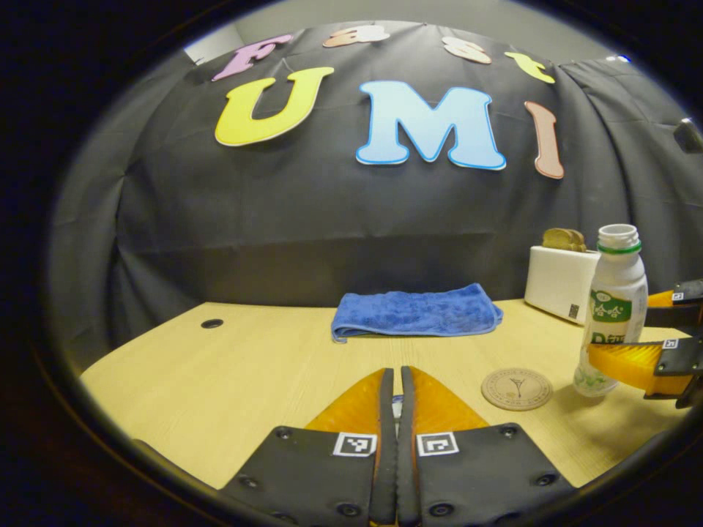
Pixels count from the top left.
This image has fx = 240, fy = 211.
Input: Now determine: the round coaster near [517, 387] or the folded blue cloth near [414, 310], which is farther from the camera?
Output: The folded blue cloth.
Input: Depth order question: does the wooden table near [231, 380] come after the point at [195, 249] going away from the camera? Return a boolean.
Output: False
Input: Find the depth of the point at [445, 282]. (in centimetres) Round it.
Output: About 55 cm.
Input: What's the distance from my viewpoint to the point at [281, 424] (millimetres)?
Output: About 194 mm.
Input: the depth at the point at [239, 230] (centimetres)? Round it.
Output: About 56 cm.
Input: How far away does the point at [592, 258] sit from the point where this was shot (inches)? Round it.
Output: About 10 in.
